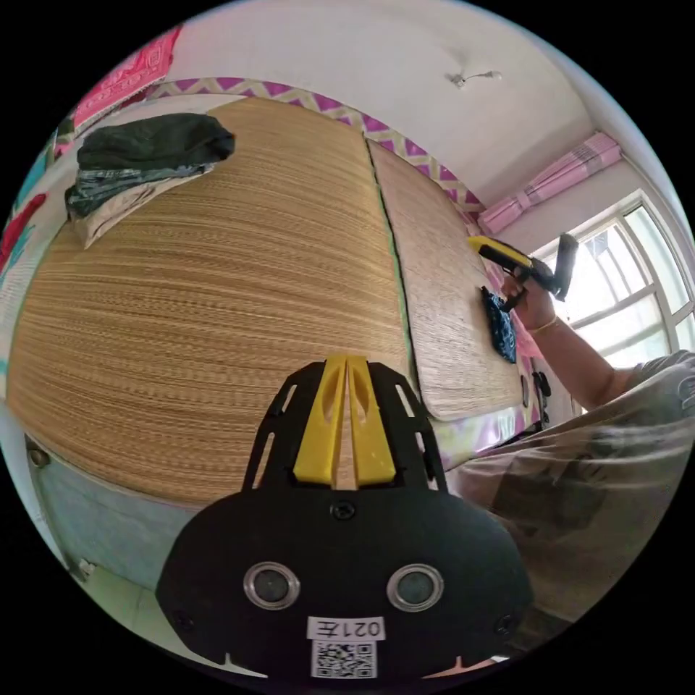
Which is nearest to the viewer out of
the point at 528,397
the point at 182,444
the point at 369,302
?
the point at 182,444

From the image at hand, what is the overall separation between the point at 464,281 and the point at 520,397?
642 millimetres

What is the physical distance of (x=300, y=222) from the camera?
38.3 cm

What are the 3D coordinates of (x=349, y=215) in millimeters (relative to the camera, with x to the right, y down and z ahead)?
(1, -369, 474)

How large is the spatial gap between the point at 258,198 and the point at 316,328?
0.34 meters

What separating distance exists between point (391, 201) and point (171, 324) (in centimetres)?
82.1

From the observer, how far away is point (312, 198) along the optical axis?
42.9 cm

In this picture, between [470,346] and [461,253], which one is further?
[461,253]

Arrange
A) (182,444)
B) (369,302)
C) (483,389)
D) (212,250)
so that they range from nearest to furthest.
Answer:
1. (182,444)
2. (212,250)
3. (369,302)
4. (483,389)

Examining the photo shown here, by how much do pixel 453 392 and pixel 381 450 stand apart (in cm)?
50.0

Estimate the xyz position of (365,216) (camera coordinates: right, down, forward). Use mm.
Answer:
(50, -399, 515)

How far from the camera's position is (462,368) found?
1.784ft

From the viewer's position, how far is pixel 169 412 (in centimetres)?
18.9

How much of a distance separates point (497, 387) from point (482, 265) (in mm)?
833

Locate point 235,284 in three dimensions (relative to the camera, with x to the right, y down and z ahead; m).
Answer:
(-0.177, -0.108, 0.280)

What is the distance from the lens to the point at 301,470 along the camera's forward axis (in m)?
0.06

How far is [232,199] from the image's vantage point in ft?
1.03

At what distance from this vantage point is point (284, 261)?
13.21 inches

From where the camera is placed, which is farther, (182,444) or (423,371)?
(423,371)

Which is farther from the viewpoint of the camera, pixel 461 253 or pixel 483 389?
pixel 461 253

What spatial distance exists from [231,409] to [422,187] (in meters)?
1.53

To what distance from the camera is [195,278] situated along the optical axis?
24.9 centimetres

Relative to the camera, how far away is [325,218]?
16.71 inches
